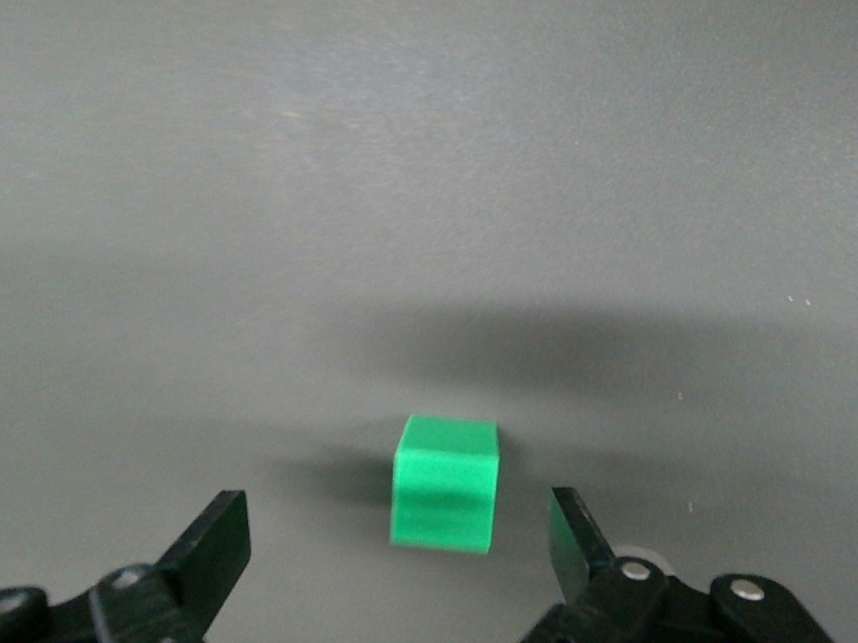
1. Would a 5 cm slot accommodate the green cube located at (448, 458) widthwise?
Yes
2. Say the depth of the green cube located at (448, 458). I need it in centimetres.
The distance between the lens and the green cube located at (448, 458) is 17.2 cm.
